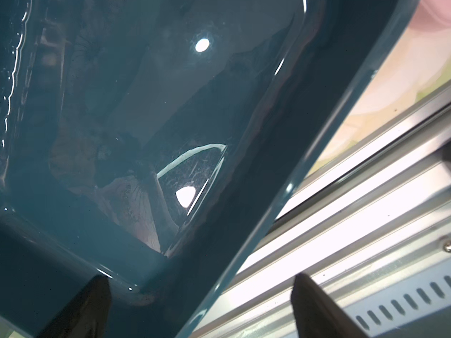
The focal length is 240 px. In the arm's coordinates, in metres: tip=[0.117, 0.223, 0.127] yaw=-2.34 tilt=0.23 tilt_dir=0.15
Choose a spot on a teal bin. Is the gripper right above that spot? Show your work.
Teal bin: at (132, 71)
Spot straight below the gripper: (226, 165)
Error right in the image: about -0.075 m
Error up in the image: about 0.068 m
Image right, in the arm's axes = (cos(yaw), sin(yaw)) = (cos(-2.34), sin(-2.34)) = (-0.696, -0.718)
Image up, in the arm's axes = (-sin(yaw), cos(yaw)) = (0.718, -0.696)
Move = error right * image right + error up * image up = -0.075 * (-0.696, -0.718) + 0.068 * (0.718, -0.696) = (0.101, 0.007) m
Goal = tip + move = (0.117, 0.223) + (0.101, 0.007) = (0.218, 0.230) m
Distance to move = sqrt(0.101^2 + 0.007^2) = 0.101 m
Lined up (within 0.02 m)? 0.101 >= 0.02, so no
